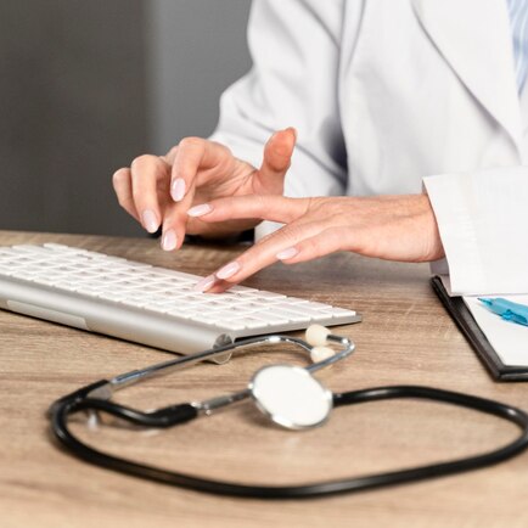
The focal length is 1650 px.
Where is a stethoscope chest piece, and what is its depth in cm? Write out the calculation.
Location: (291, 397)
Opposite edges: (251, 380), (329, 414)
Size in the image = sqrt((329 - 251)^2 + (414 - 380)^2) = 85 px
Real size ≈ 4.8 cm
Depth = focal length * real size / size in the image = 1650 * 4.8 / 85 = 93.2 cm
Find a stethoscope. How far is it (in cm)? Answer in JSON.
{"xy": [284, 410], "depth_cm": 93.0}
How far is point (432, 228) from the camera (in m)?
1.30
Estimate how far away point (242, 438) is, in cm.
91.7
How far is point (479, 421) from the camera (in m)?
0.94
